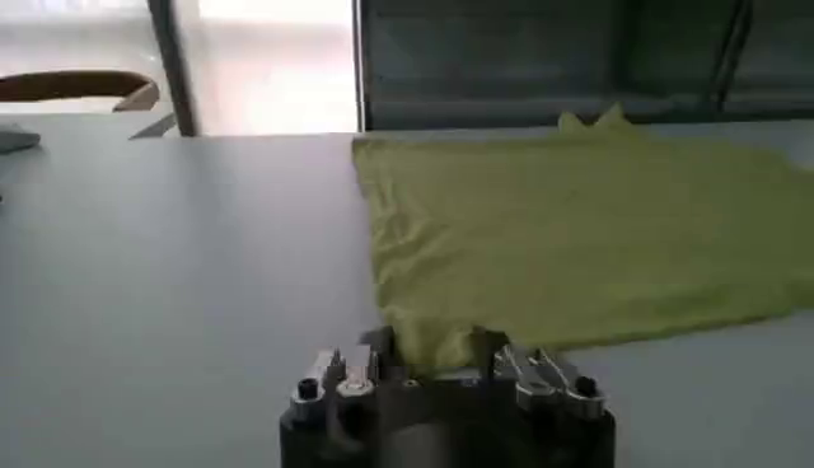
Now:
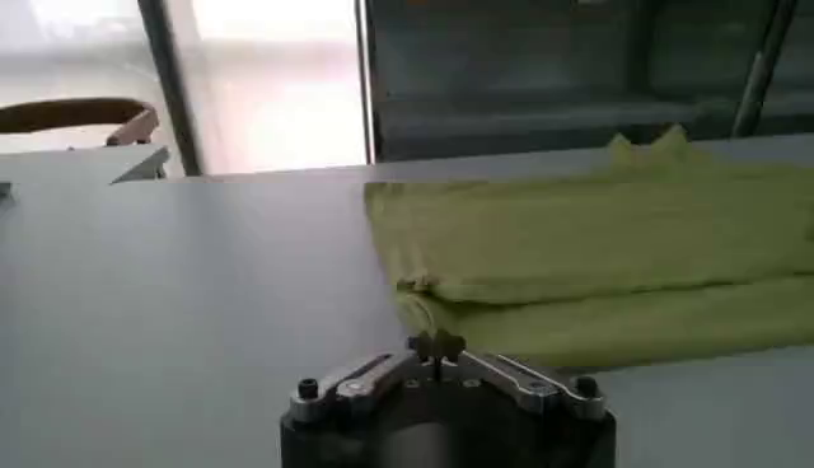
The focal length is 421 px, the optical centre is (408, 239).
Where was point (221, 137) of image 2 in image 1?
[219, 114]
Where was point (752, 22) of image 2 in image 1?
[726, 23]
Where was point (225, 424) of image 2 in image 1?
[234, 289]
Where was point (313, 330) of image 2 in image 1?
[300, 240]
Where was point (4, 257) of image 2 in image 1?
[46, 190]
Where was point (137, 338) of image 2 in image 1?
[164, 242]
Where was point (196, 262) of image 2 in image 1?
[206, 197]
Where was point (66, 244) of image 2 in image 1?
[96, 183]
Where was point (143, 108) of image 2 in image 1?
[144, 82]
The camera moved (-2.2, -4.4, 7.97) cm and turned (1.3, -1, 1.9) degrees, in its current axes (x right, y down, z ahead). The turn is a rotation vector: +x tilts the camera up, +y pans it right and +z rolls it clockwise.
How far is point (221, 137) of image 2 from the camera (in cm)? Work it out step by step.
Same point in image 1: (219, 114)
Lens distortion: small
Corrected for the turn = (219, 114) rotated by (-1.3, 1, -1.9) degrees = (225, 131)
Disparity in y = 131 - 137 = -6 px, too small to triangulate
Depth: about 160.6 cm
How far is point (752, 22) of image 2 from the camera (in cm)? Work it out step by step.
Same point in image 1: (726, 23)
Lens distortion: small
Corrected for the turn = (726, 23) rotated by (-1.3, 1, -1.9) degrees = (727, 22)
Disparity in x = 727 - 752 = -25 px
Pixels from centre = 727 - 408 = 319 px
Depth = (focal length * move right - pixels from centre * move ahead) / disparity = (421 * (-2.2) - 319 * 7.97) / (-25) = (-926.2 - 2542.43) / (-25) = -3468.63 / (-25) = 138.7 cm
